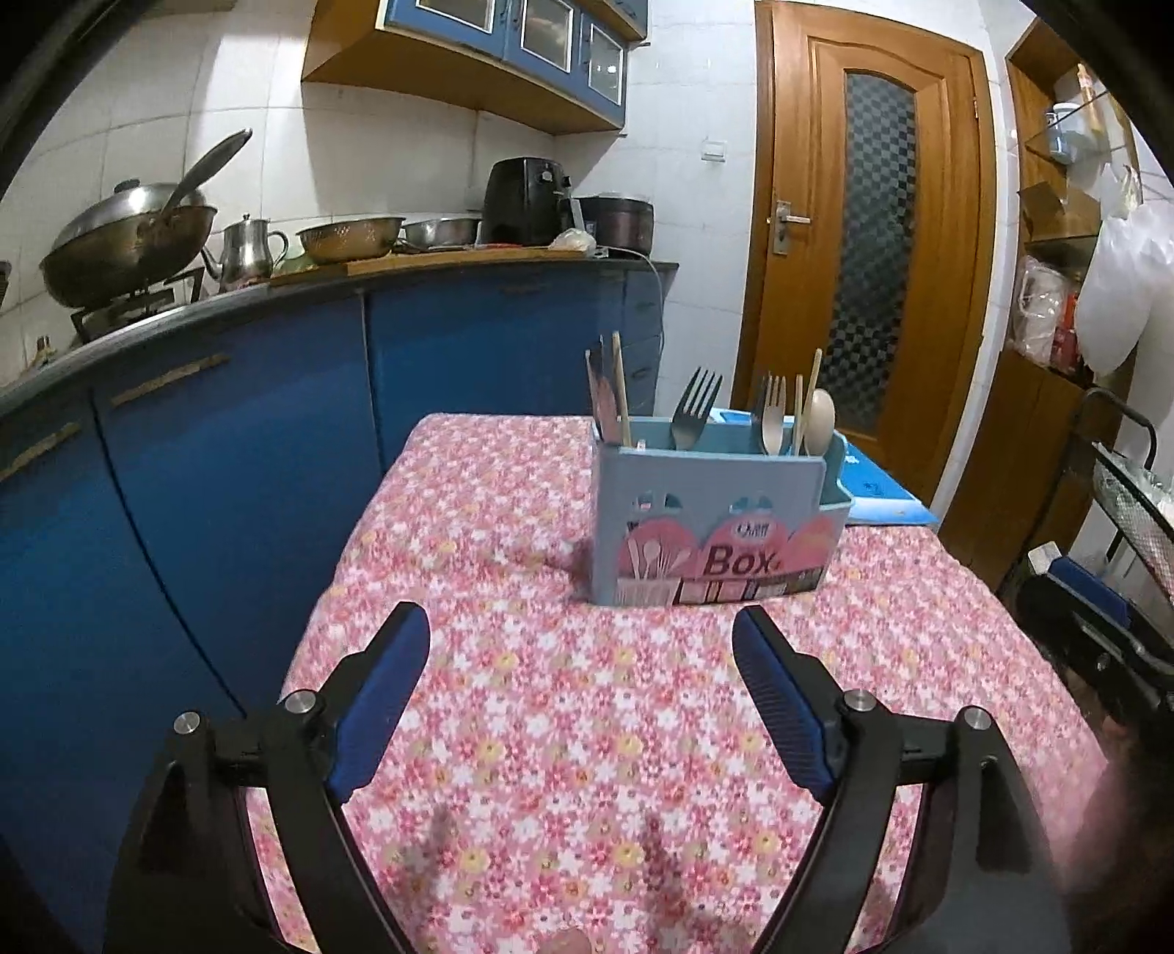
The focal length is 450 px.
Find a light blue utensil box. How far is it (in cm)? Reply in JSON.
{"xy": [719, 521], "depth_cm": 27.1}
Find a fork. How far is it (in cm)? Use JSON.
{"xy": [690, 415], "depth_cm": 30.4}
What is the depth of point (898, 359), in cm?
119.2
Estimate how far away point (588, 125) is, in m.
1.246
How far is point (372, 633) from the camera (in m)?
0.256
